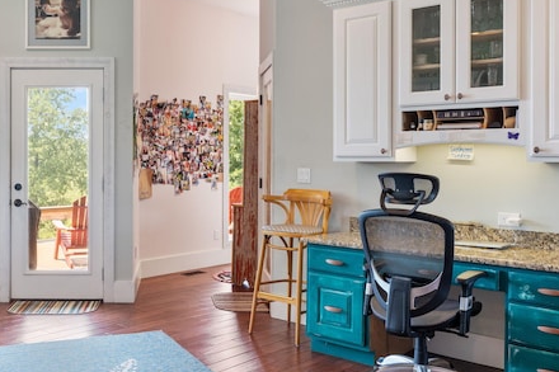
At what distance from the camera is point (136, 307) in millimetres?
5097

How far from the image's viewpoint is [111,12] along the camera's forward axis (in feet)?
17.1

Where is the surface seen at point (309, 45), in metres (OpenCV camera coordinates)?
(0.22, -1.02, 4.56)

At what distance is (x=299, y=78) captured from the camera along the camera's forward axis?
4634 mm

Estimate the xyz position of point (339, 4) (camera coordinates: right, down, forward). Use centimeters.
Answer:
(38, -115, 398)

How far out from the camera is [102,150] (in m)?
5.25

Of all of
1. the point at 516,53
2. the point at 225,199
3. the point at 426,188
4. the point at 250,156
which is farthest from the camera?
the point at 225,199

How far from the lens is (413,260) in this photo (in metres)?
3.07

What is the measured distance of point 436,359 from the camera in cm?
347

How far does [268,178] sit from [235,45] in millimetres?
2354

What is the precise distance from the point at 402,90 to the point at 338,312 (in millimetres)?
1364

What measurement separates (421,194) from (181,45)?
4167mm

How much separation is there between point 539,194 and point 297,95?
1876 millimetres

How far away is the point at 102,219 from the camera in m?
5.27

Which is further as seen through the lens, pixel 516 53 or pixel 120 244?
pixel 120 244

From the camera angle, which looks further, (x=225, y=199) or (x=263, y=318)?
(x=225, y=199)

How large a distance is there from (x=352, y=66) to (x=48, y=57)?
2.70 m

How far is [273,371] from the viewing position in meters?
3.61

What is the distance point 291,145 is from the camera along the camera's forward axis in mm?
4692

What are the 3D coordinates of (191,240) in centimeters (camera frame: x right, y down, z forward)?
(-95, 59, 677)

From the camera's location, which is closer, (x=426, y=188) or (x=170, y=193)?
(x=426, y=188)

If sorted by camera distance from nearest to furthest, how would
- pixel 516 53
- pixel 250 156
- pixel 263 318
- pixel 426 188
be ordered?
pixel 516 53 → pixel 426 188 → pixel 263 318 → pixel 250 156

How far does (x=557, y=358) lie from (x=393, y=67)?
5.95 feet
